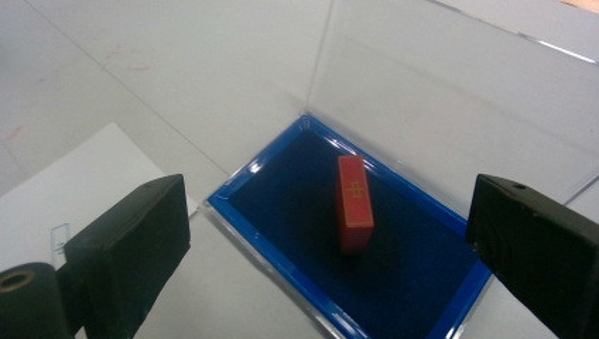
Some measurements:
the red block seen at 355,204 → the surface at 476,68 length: 0.18 m
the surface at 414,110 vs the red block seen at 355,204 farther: The surface at 414,110
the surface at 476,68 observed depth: 0.23 m
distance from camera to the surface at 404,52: 0.24 m
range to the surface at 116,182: 0.20 m
